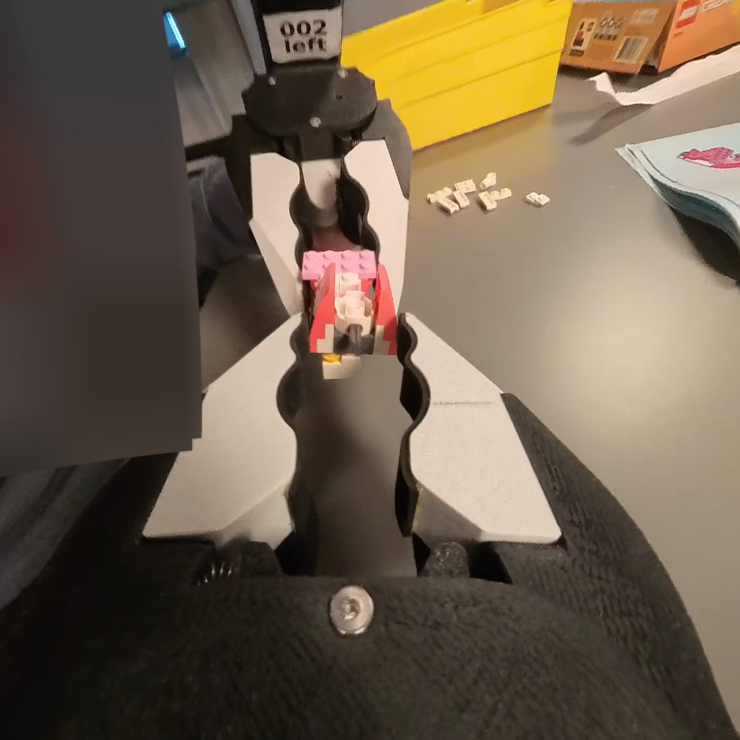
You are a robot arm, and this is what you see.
What's the range from the camera to pixel <341, 209>? -> 8.9 inches, roughly.
Pixel <215, 3>: less than 40 inches from camera? Yes or no? -> No
Depth to pixel <376, 471>, please. -> 7.1 inches.
How far are pixel <269, 32> and pixel <298, 736> from each other? -> Around 10.0 inches, point to point.
Is pixel <342, 218> nearer the camera than pixel <298, 736> is? Yes or no? -> No
From the camera, how far is pixel <269, 32>? -> 7.0 inches or so.
